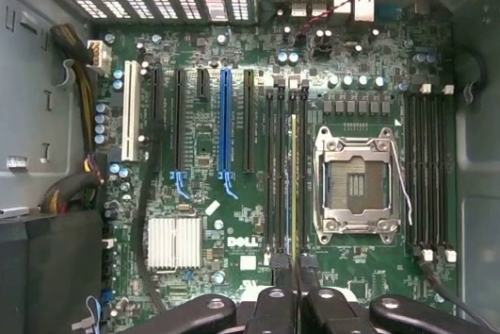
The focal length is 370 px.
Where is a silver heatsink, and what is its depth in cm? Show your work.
Position in the image: (175, 242)
Opposite edges: (147, 242), (201, 242)
Size in pixels = 201 - 147 = 54 px
Real size ≈ 4.5 cm
Depth = focal length * real size / size in pixels = 370 * 4.5 / 54 = 30.8 cm
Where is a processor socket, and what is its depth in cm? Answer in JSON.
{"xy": [357, 183], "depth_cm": 32.7}
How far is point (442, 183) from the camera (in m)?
0.329
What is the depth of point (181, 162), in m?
0.321
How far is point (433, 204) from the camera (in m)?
0.327
